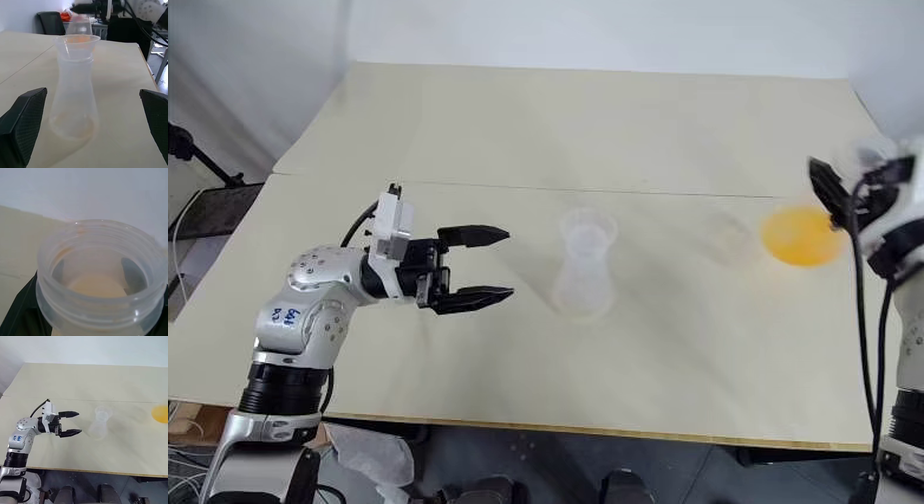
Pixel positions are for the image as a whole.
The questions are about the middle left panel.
[request] camera to pixel (24, 306) distance pls
No need to be exact. Tell me briefly.
[reply] Around 62 mm.
[request] Find the depth of pixel (39, 309). No need to be exact. Tell me briefly.
[reply] I'd say 64 mm.
[request] distance pixel (33, 299) and pixel (39, 309)
No need to be exact. Tell me briefly.
[reply] About 6 mm apart.
[request] How far away does pixel (27, 294) sit from the point where this was shot? No need to be exact. Tell me briefly.
[reply] Somewhere near 69 mm.
[request] So how far away from us is pixel (33, 299) in this picture? No need to be exact. Tell me briefly.
[reply] Approximately 67 mm.
[request] What's the length of the vector from pixel (25, 303) to pixel (27, 294)? No need to be exact. Tell me briefly.
[reply] Around 6 mm, point to point.
[request] Estimate depth: pixel (25, 303). No need to be exact. Tell me briefly.
[reply] Approximately 64 mm.
